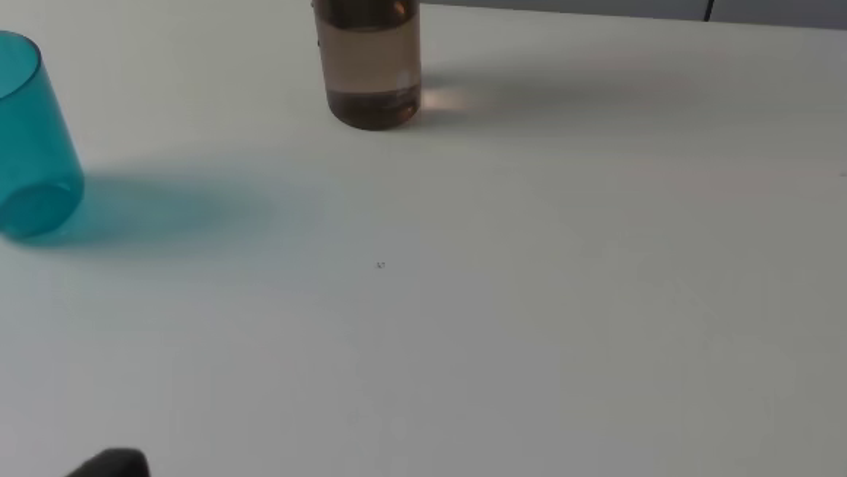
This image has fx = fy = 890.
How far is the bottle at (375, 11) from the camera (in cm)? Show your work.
Actual size ≈ 6.1 cm
Edge pixels: (315, 13), (417, 11)
Size in the image = √((417 − 315)² + (13 − 11)²) = 102 px
Depth = focal length × actual size / size in the image = 890 × 6.1 / 102 = 53.2 cm
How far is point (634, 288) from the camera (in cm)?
48.3
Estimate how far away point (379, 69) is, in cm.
54.4
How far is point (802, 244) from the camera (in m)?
0.514
